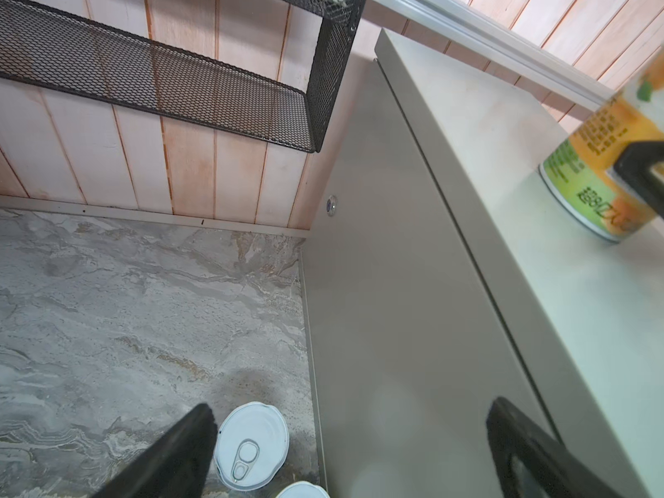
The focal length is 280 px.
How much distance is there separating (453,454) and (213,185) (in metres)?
0.476

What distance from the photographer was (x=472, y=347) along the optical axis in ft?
0.463

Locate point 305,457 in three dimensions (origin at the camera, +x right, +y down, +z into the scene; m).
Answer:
(-0.032, 0.248, 0.351)

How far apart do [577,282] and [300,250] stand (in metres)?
0.437

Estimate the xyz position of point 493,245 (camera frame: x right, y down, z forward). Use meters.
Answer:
(0.080, -0.002, 0.133)

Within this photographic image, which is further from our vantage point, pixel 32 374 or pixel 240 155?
pixel 240 155

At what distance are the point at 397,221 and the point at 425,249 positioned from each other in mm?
41

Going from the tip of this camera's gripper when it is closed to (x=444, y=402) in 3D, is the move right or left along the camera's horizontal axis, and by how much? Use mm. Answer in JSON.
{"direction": "right", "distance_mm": 61}

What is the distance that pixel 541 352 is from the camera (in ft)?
0.353

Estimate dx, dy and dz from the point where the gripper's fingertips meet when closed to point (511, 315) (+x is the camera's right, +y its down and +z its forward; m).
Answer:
(0.077, -0.025, 0.029)

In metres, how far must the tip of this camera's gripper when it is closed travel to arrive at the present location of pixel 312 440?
0.328

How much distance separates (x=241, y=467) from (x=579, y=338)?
31.0 centimetres

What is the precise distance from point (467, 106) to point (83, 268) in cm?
49.8

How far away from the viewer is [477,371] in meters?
0.137

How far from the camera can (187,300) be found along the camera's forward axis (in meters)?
0.419

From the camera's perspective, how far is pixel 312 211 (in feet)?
1.840

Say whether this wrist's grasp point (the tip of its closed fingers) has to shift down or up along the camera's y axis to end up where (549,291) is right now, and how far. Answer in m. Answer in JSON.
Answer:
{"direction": "up", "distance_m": 0.036}

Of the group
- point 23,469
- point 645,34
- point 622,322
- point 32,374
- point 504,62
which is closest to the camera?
point 622,322

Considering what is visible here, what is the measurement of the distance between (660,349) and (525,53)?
0.383 meters

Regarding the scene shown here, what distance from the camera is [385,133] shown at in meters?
0.243

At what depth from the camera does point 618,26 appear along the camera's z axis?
38.1cm

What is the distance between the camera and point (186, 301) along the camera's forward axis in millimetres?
417

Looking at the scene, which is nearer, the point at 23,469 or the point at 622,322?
the point at 622,322

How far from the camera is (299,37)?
35.0cm

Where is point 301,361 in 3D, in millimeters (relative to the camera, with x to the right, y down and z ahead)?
(-43, 158, 417)

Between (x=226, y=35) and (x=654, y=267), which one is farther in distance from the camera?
(x=226, y=35)

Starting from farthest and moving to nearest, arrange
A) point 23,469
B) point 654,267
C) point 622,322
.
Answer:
point 23,469
point 654,267
point 622,322
